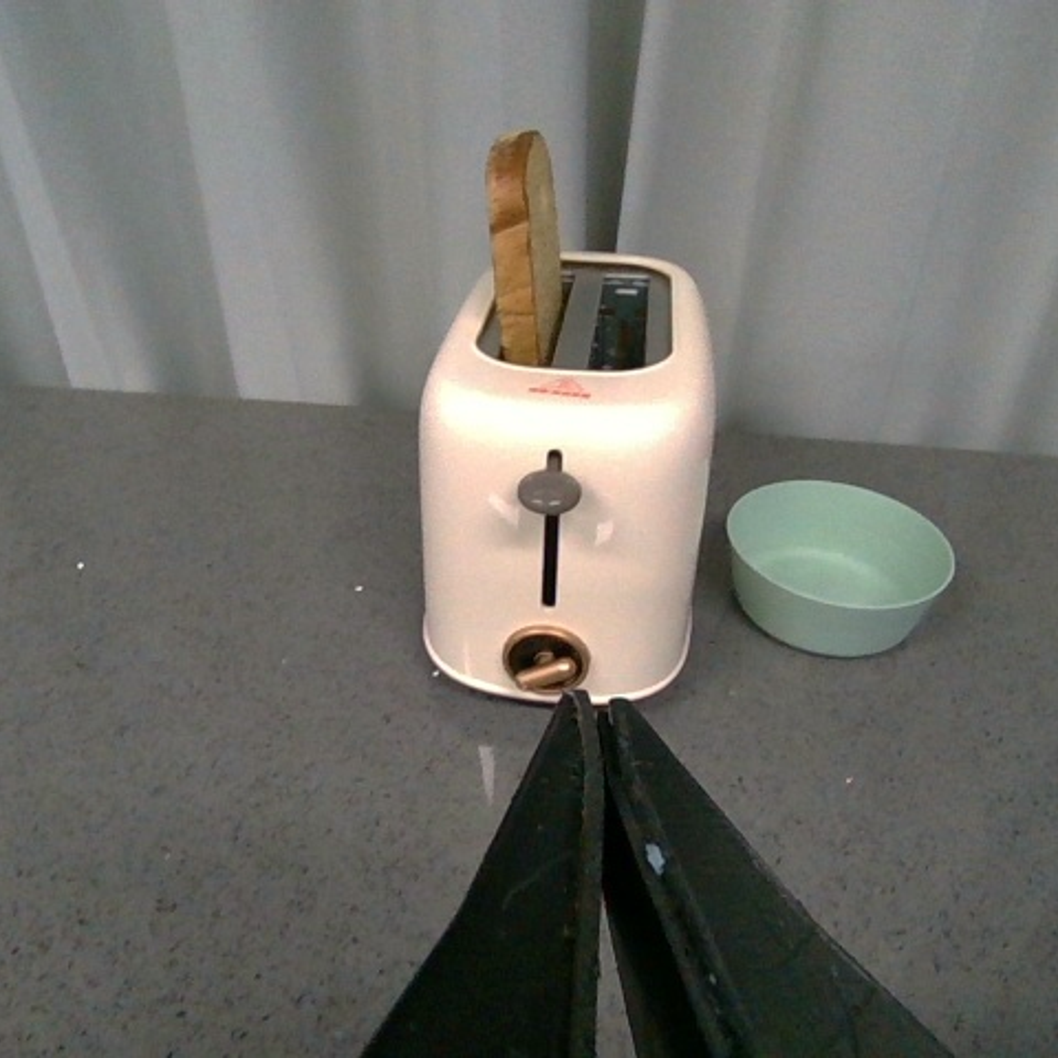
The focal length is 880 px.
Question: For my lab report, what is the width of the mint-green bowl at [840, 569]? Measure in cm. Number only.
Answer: 11.4

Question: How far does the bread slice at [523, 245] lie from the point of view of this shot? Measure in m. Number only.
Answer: 0.384

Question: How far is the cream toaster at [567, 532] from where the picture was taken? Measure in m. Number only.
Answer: 0.358

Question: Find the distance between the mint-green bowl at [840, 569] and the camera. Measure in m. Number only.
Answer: 0.529

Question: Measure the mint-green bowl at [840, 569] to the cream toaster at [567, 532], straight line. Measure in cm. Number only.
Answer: 24.6

